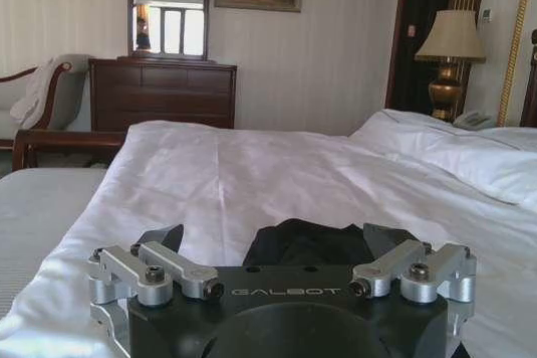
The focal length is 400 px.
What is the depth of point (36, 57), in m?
3.419
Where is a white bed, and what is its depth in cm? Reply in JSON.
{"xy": [262, 175], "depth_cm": 111.5}
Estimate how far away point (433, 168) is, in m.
1.311
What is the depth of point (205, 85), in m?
3.208
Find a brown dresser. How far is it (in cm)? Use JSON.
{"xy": [163, 93], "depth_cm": 316.2}
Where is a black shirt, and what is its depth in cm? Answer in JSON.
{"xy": [307, 241], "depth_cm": 66.5}
